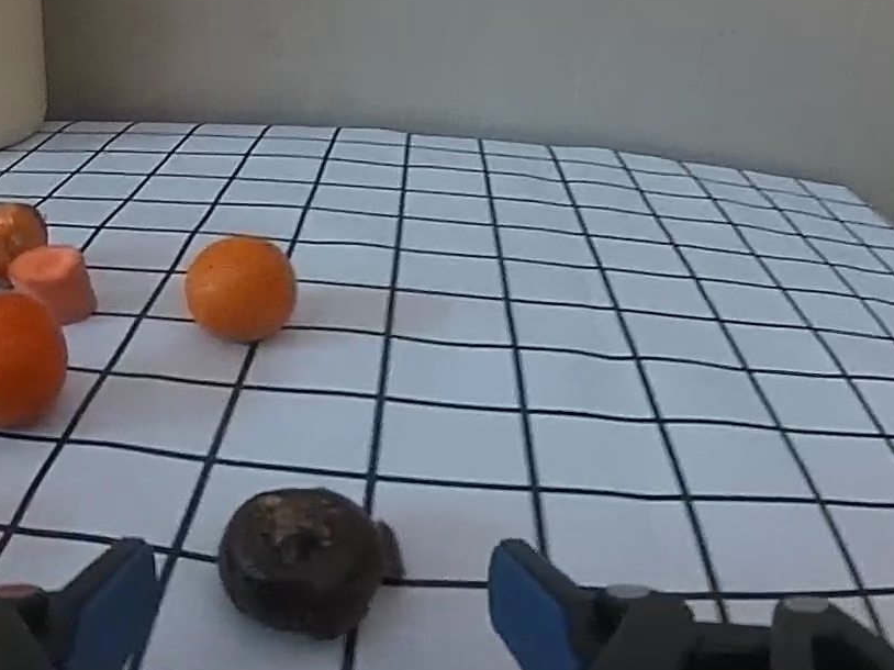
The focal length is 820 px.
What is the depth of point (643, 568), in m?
0.20
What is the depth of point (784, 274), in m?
0.37
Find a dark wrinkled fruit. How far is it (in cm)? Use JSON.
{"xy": [305, 577], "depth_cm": 17.6}
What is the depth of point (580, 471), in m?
0.24
